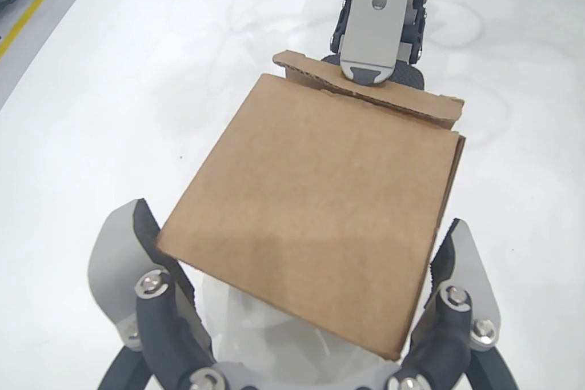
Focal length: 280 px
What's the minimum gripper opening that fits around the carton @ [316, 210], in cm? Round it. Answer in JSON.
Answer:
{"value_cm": 9}
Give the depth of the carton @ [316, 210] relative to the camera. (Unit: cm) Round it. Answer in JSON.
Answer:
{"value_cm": 9}
